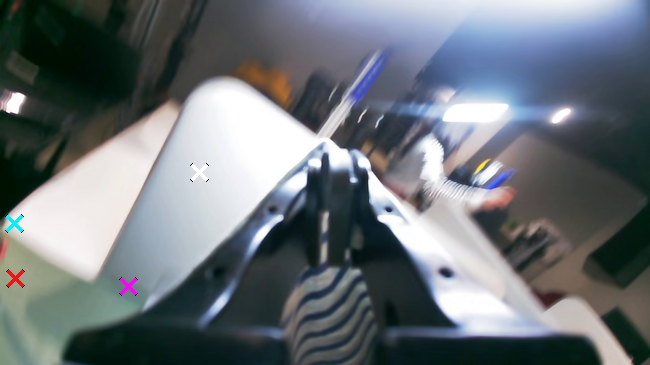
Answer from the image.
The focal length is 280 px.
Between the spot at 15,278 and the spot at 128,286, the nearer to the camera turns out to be the spot at 15,278.
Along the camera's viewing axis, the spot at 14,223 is 509 millimeters out.
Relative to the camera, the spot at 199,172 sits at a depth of 437 millimeters.
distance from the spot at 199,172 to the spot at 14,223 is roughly 408 millimeters
